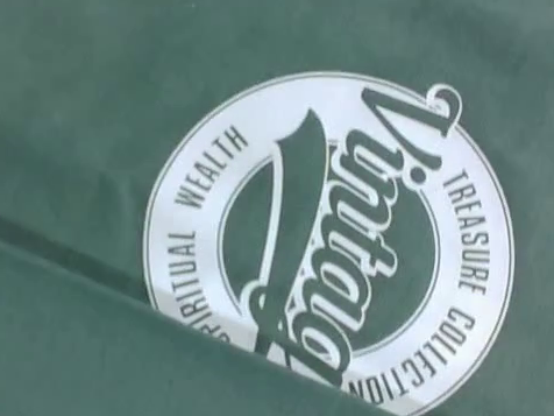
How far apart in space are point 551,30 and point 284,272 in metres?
0.084

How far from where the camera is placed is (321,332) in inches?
9.04

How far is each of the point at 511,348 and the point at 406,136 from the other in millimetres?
53

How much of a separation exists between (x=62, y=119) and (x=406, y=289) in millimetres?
87

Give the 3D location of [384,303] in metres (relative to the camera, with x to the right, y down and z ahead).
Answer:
(0.024, 0.021, 0.230)

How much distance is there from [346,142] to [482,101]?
0.033 m

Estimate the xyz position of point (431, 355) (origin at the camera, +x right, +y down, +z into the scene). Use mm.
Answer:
(34, 32, 227)

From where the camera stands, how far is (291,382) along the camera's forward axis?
22.6 cm

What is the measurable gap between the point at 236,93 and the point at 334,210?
3.6cm

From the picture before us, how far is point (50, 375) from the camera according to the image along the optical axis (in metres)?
0.226

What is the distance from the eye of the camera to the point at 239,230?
0.773 ft

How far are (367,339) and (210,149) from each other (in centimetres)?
5.6

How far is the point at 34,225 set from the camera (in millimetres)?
236

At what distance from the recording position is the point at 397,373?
22.7cm

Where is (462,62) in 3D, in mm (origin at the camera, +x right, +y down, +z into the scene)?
(43, -33, 244)

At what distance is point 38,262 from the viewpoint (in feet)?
0.767

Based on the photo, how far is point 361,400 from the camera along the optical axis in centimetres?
22.6

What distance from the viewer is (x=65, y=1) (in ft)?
0.822
